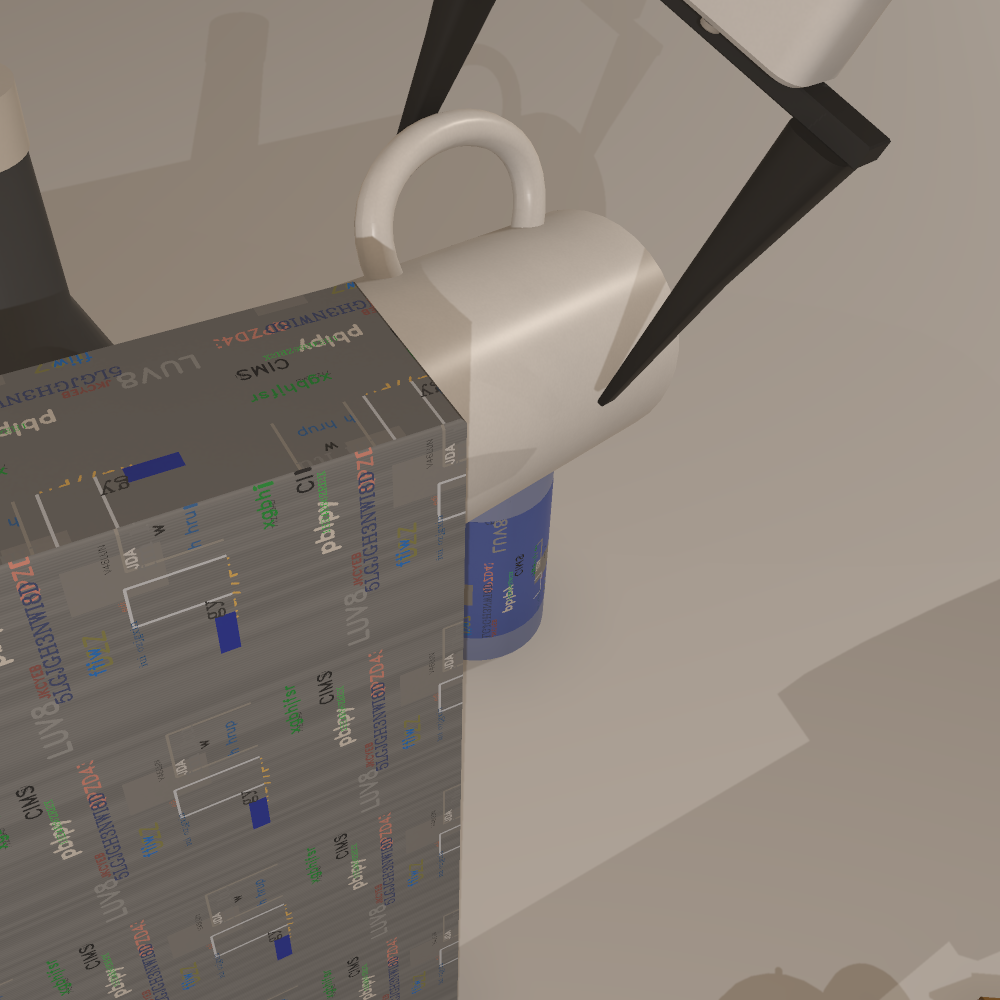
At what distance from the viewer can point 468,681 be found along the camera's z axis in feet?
1.831

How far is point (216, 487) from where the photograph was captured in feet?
0.717

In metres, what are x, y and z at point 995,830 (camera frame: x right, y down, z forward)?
(0.198, 0.132, 0.511)

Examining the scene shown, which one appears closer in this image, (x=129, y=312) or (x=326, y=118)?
(x=129, y=312)

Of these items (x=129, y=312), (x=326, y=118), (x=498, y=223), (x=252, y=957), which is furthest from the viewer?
(x=326, y=118)

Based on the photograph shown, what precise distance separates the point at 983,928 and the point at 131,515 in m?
0.394

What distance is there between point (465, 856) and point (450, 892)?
6.05 inches

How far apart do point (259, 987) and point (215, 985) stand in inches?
0.59

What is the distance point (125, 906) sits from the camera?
0.277 meters

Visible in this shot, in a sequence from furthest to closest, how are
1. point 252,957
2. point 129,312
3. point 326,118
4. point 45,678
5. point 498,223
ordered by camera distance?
1. point 326,118
2. point 498,223
3. point 129,312
4. point 252,957
5. point 45,678

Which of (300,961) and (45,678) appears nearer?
(45,678)

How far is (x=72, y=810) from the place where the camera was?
0.816 feet

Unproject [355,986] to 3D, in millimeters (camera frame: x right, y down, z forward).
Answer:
(-40, 134, 353)

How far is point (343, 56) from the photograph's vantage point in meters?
1.006

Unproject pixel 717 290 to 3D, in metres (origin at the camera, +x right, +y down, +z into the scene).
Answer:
(0.053, -0.051, 0.311)

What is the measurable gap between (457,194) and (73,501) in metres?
0.676

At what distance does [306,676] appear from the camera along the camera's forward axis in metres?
0.258

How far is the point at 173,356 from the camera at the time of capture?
245 mm

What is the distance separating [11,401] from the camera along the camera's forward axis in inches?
9.19

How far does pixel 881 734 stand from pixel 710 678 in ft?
0.246

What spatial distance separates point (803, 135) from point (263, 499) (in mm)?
141

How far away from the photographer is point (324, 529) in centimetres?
23.4
